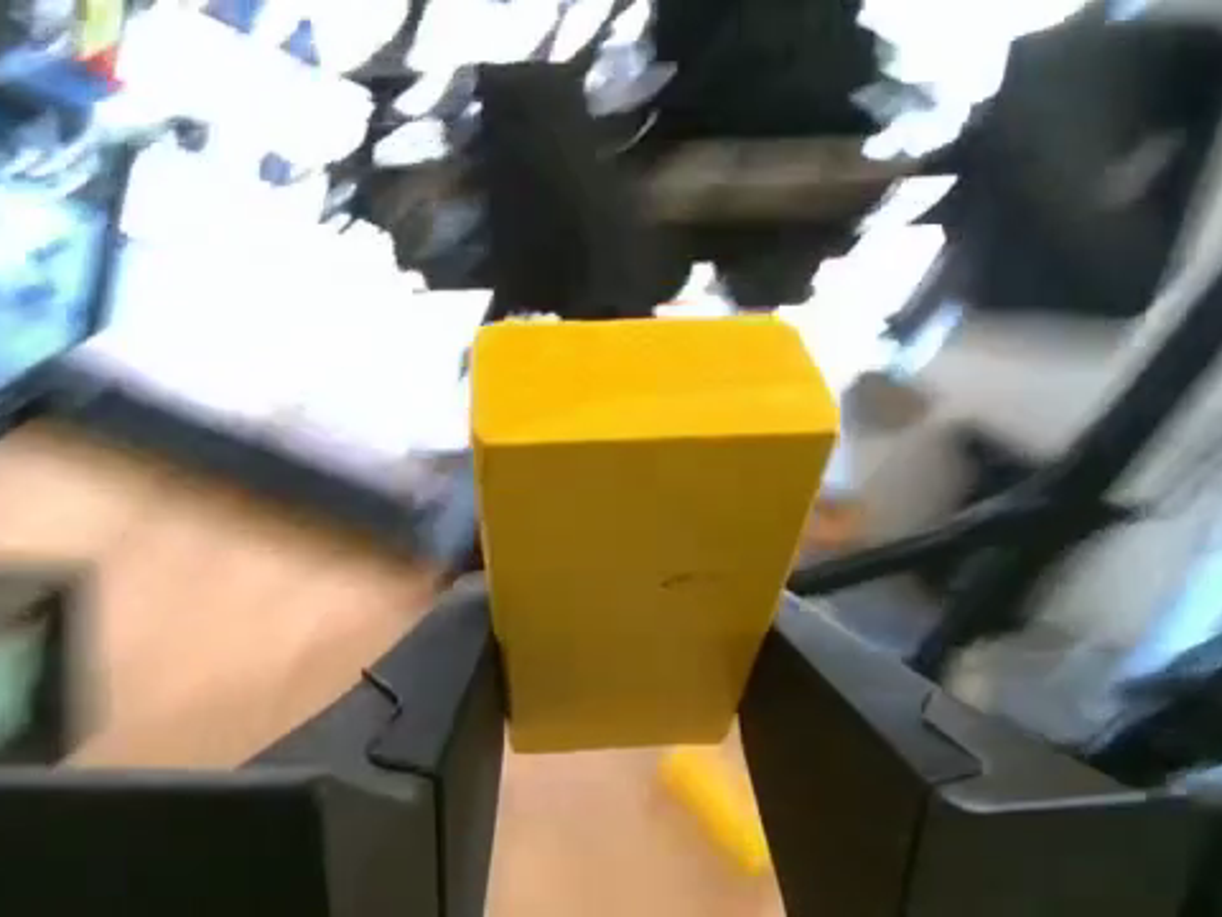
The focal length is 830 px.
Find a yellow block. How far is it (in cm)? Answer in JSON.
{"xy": [650, 421], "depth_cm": 6.9}
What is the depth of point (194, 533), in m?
0.56
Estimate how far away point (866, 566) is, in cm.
63.6
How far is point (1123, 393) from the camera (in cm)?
58.6
